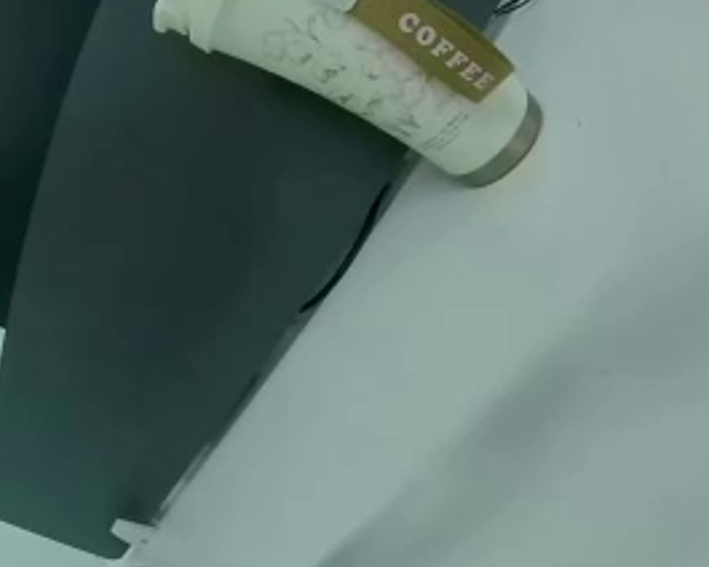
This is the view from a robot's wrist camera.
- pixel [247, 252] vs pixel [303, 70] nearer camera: Pixel [303, 70]
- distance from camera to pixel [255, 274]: 0.346 meters
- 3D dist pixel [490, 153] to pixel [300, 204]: 0.146 meters
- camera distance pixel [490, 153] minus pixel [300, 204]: -0.091 meters
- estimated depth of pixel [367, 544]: 0.179 meters
